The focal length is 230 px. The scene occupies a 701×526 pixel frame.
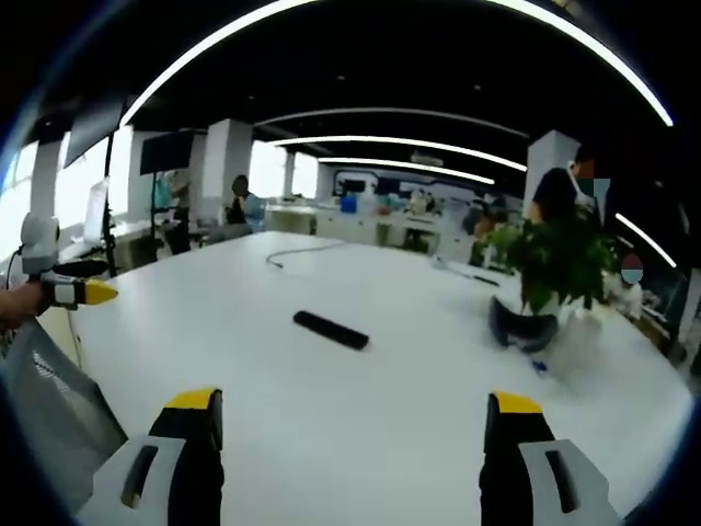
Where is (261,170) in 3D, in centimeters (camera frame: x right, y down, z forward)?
(-212.5, -264.9, 470.9)

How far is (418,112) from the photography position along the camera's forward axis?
2.715 metres

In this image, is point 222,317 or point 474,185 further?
point 474,185

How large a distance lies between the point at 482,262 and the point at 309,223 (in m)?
2.440

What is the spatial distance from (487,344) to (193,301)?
645mm

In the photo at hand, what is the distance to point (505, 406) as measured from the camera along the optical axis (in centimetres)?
7.7

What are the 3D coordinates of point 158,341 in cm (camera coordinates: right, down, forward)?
(-33.8, 10.2, 29.2)

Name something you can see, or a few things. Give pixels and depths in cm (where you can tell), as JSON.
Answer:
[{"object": "potted plant", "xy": [553, 279]}, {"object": "remote", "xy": [330, 329], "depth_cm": 40.3}, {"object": "white table", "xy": [329, 416], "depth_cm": 23.9}, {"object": "loose cable", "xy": [290, 252]}]

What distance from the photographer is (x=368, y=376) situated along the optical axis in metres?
0.312

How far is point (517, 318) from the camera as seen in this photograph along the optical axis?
0.422 metres

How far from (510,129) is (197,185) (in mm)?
5368

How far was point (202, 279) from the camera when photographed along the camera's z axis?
1.820 ft

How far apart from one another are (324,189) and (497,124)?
4.232m

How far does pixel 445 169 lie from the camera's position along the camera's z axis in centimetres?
466.2

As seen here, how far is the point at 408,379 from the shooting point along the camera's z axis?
0.310 metres

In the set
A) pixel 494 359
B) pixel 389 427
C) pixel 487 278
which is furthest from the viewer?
pixel 487 278

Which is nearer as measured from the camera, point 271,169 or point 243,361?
point 243,361

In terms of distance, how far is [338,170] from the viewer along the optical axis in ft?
17.449
